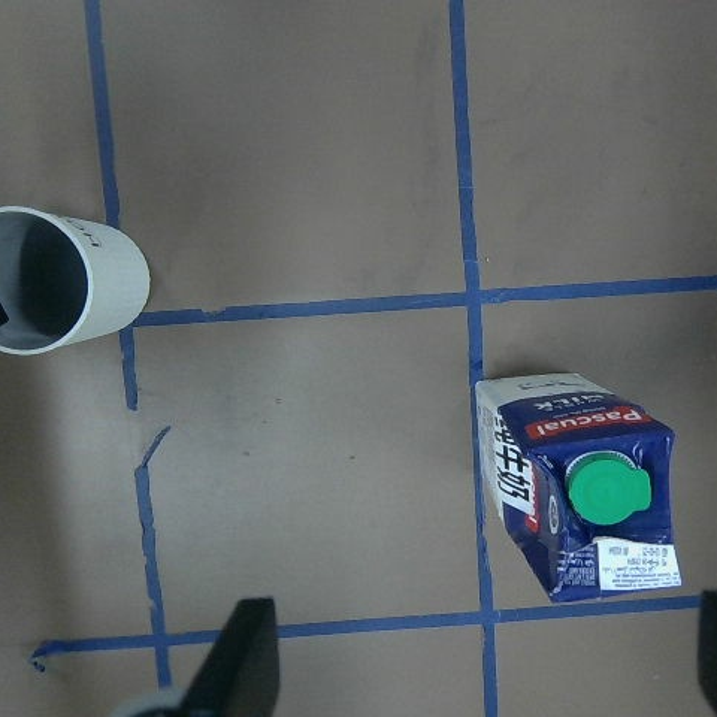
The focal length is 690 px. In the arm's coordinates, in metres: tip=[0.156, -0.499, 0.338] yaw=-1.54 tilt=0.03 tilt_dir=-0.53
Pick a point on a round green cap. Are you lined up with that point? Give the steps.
Round green cap: at (610, 486)
Going straight down, the gripper lands at: (441, 408)
Gap right in the picture ~ 0.070 m
Gap up in the picture ~ -0.009 m
Picture right, in the arm's axes = (cos(yaw), sin(yaw)) = (cos(-1.54), sin(-1.54)) = (0.031, -1.000)
Picture up, in the arm's axes = (-sin(yaw), cos(yaw)) = (1.000, 0.031)
Move = gap right * picture right + gap up * picture up = 0.070 * (0.031, -1.000) + (-0.009) * (1.000, 0.031) = (-0.007, -0.070) m
Target = tip + move = (0.156, -0.499) + (-0.007, -0.070) = (0.149, -0.569) m
Distance to move = sqrt((-0.007)**2 + (-0.070)**2) = 0.070 m
Lined up (within 0.02 m)? 0.070 >= 0.02, so no
